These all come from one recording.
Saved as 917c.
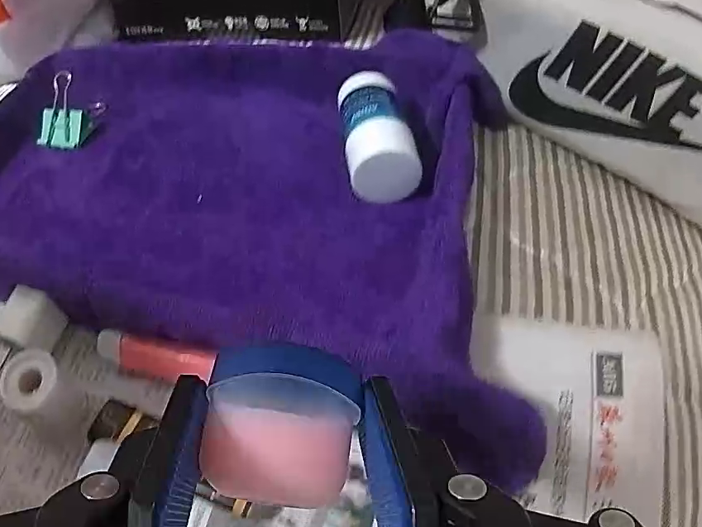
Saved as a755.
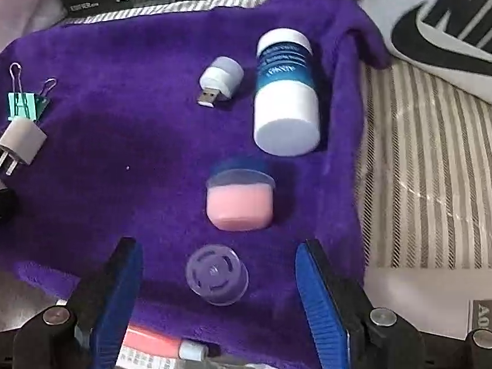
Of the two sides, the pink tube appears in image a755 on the left.
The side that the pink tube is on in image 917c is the left.
